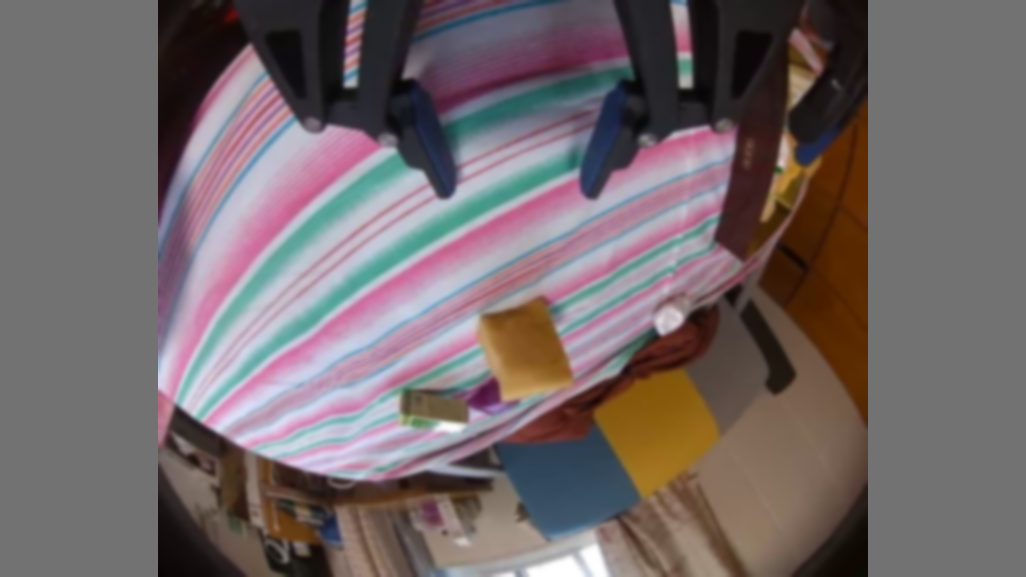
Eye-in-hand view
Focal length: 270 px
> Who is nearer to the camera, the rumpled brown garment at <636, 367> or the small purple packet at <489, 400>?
the small purple packet
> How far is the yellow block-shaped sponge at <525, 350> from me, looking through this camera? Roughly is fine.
194mm
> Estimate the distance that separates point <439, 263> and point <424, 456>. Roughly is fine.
411mm
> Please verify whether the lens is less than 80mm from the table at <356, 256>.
no
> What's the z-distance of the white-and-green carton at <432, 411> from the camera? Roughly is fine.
235mm
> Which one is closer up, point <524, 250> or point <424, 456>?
point <524, 250>
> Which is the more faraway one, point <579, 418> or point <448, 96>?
point <579, 418>
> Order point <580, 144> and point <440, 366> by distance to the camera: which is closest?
point <580, 144>
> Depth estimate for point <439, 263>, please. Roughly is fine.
164mm
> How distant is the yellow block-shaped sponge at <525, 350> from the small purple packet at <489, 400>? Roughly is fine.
119mm
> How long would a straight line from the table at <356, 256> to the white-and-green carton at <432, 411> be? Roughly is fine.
180mm
